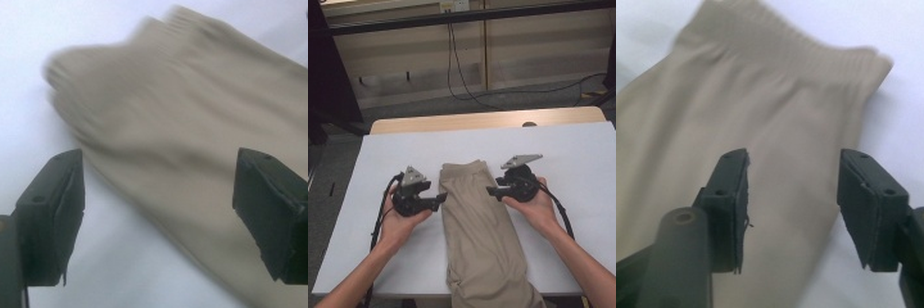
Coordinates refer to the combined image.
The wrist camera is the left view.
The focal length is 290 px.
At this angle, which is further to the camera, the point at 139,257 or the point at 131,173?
the point at 131,173

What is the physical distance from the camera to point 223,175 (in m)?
0.152

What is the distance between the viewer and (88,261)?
5.04 inches

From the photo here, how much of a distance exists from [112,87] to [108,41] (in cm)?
6.0

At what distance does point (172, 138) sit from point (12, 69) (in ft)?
0.414

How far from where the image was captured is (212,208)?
0.144 metres

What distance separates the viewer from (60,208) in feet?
0.239

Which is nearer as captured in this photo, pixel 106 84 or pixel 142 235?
pixel 142 235

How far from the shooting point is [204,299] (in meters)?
0.124

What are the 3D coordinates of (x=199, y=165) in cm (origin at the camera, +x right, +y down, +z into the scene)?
(2.3, 0.6, 15.6)

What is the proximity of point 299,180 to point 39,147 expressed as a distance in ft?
0.430

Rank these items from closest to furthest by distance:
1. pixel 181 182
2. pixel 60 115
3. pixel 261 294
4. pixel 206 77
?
pixel 261 294, pixel 181 182, pixel 60 115, pixel 206 77

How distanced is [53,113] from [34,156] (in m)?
0.032

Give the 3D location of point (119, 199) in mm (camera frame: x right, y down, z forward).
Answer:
(-18, 23, 147)

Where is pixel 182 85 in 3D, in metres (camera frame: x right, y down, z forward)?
(0.019, -0.045, 0.195)

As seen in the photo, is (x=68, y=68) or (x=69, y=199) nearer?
(x=69, y=199)

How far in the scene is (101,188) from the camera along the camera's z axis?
15.0cm

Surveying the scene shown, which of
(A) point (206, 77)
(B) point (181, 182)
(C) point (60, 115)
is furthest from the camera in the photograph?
(A) point (206, 77)

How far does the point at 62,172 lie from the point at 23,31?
19.3cm

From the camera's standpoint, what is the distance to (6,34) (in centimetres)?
22.2

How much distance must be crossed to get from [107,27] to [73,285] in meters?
0.194

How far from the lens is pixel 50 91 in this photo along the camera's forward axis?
0.186 metres

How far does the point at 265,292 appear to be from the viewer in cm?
12.2
